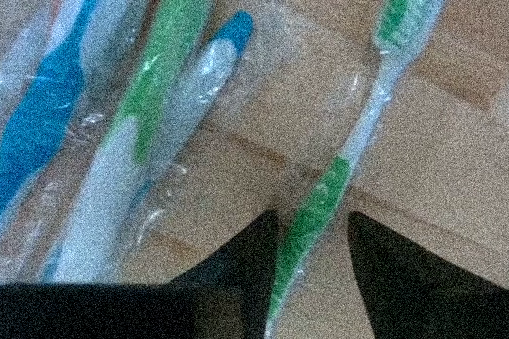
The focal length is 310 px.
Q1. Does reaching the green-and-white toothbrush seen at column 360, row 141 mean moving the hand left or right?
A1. Right

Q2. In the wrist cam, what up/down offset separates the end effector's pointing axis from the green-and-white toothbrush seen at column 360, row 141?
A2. Up: 0.029 m

